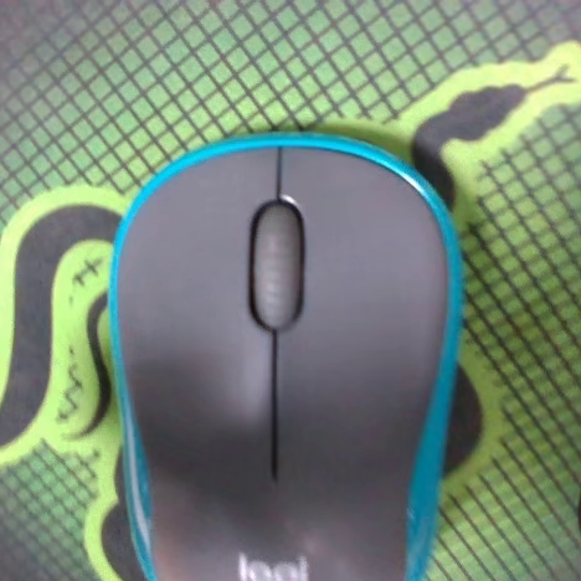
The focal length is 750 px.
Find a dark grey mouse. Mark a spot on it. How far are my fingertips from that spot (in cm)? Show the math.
Where the fingertips would meet: pixel (264, 485), depth ≈ 12.4 cm
Dark grey mouse: pixel (281, 374), depth ≈ 11.4 cm
Forward = object depth - fingertip depth = 11.4 - 12.4 = -1.0 cm
Right of the fingertips ≈ 0.2 cm
Down from the fingertips ≈ -1.9 cm
Total distance = √(forward² + right² + down²) = √((-1.0)² + 0.2² + (-1.9)²) = 2.2 cm
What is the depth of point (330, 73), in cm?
12.7
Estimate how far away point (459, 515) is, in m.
0.15
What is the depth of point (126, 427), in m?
0.12
